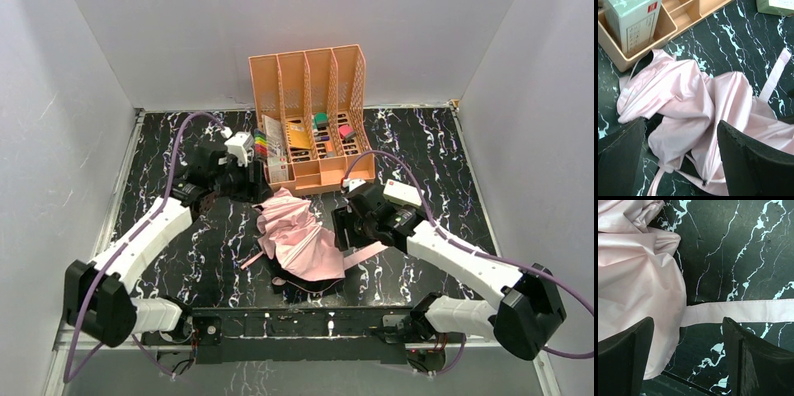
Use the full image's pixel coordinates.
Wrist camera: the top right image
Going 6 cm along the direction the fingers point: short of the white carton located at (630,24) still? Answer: yes
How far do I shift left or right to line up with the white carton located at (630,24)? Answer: Close to 5.5 cm to the left.
